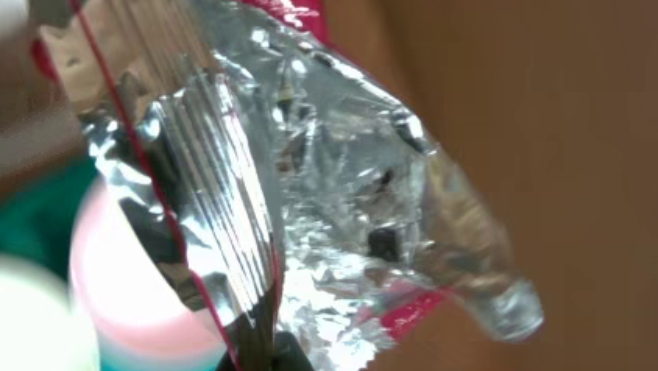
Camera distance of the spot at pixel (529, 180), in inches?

16.0 inches.

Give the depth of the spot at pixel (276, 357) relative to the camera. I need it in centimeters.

7.9 centimeters.

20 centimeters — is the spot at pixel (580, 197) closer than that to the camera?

No.

